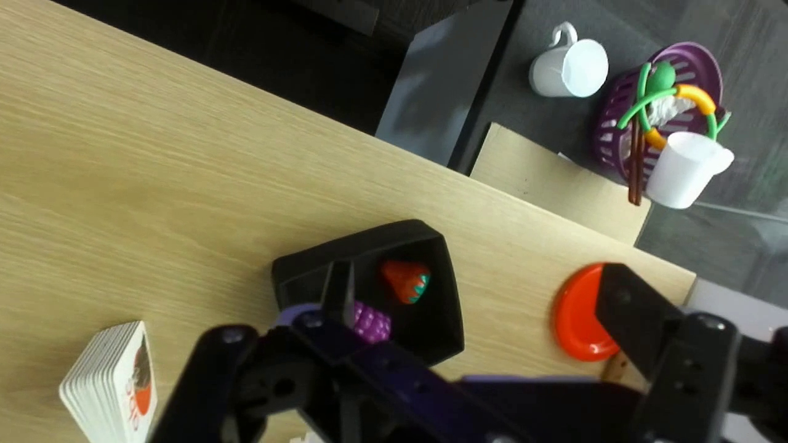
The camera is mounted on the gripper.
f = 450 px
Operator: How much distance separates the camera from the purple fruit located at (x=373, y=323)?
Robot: 0.458 meters
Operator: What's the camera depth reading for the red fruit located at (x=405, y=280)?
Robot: 0.455 meters
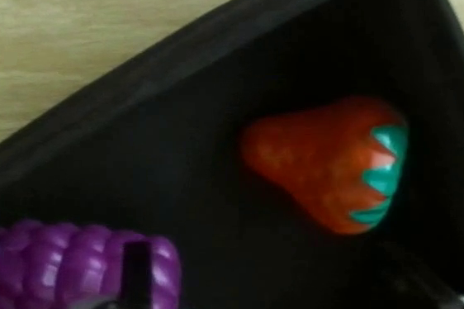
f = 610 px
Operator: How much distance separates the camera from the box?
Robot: 0.154 meters
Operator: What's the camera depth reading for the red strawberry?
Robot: 0.187 meters
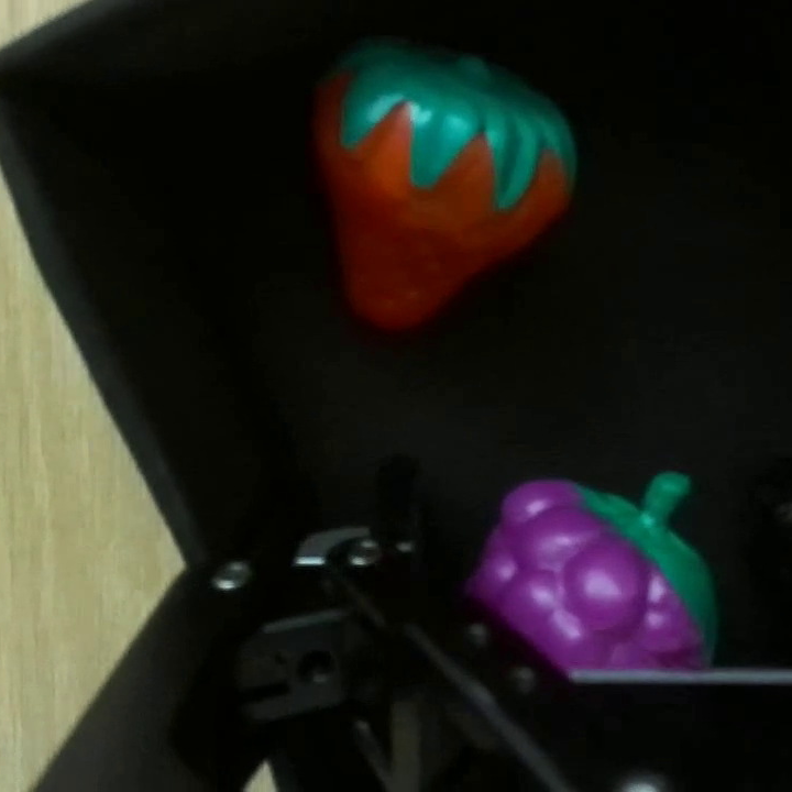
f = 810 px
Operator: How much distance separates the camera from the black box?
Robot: 0.124 meters
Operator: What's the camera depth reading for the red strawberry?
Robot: 0.118 meters
